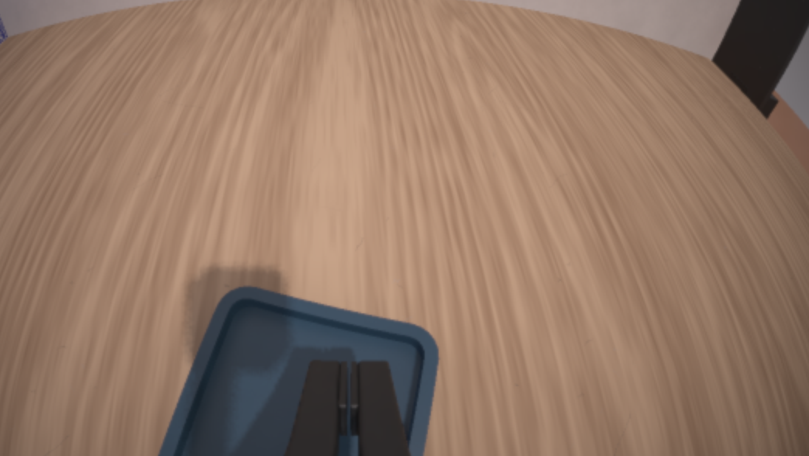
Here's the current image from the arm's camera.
In its own camera frame, must the tool tip rise or drop to point straight at the point at [467, 234]?
(A) down (B) up
=> (B)
What do the fingertips have to move, sideways, up/down and forward/back, to reach the tray at pixel [256, 419]?
(A) left 0.034 meters, then up 0.032 meters, then forward 0.010 meters (B) left 0.034 meters, then down 0.032 meters, then forward 0.010 meters (C) right 0.034 meters, then down 0.032 meters, then forward 0.010 meters (D) right 0.034 meters, then up 0.032 meters, then forward 0.010 meters
=> (B)
Is the separation between the point at [203, 413] and the tool tip below 0.14 meters?
(A) Yes (B) No
=> (A)
how far to the point at [228, 407] from the fingertips
(A) 0.113 meters (B) 0.055 meters
=> (B)
Is the point at [467, 234] on the left or right of the gripper as seen in the photo?
(A) right (B) left
=> (A)
Tool tip moves 0.057 meters along its heading. Still short of the point at [467, 234] afterwards?
(A) No (B) Yes
=> (B)
